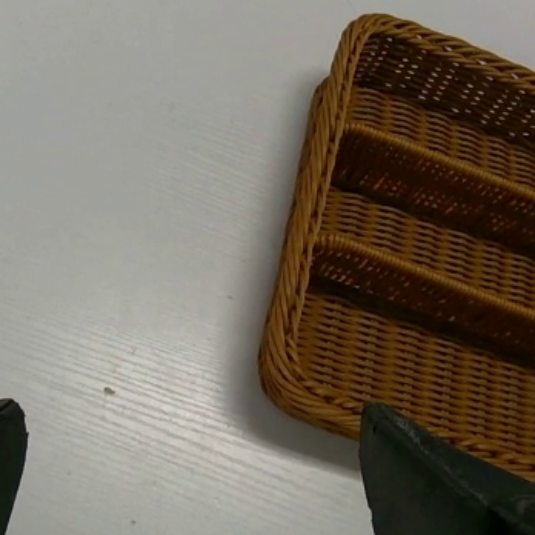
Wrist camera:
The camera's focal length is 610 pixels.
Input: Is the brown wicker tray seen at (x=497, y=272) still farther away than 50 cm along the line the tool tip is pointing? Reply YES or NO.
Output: NO
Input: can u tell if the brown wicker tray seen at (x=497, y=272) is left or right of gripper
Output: right
